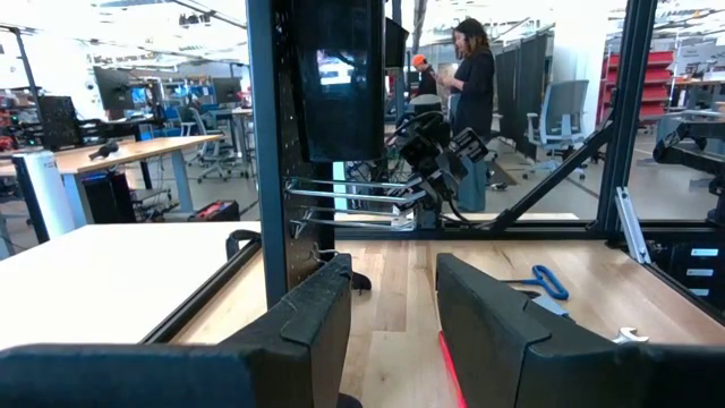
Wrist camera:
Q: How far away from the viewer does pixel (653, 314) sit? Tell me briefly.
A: About 49.8 centimetres.
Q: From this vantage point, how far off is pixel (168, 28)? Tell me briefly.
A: Estimated at 451.1 centimetres.
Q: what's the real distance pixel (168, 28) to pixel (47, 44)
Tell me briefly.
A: My estimate is 124.1 centimetres.
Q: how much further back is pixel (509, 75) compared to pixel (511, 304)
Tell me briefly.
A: It's 512.7 centimetres farther away.
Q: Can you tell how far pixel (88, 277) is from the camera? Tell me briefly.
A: Roughly 74.6 centimetres.
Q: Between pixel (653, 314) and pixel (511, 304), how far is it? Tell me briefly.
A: My estimate is 57.6 centimetres.
